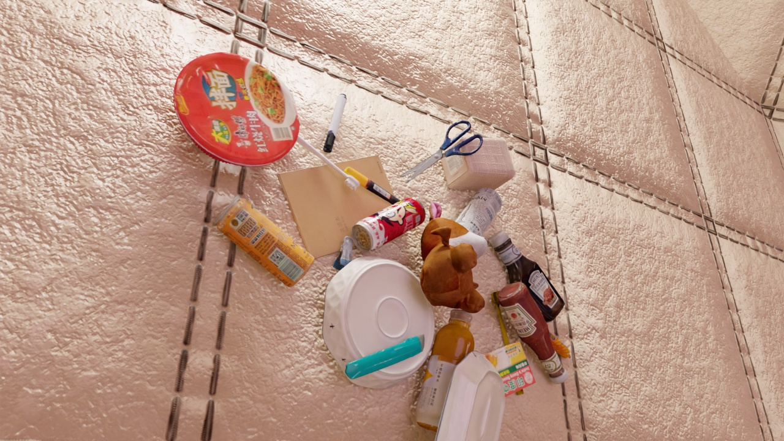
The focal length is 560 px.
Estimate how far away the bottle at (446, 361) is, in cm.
88.5
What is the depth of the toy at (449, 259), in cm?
93.1
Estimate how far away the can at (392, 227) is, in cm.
94.3
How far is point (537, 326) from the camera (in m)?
1.007
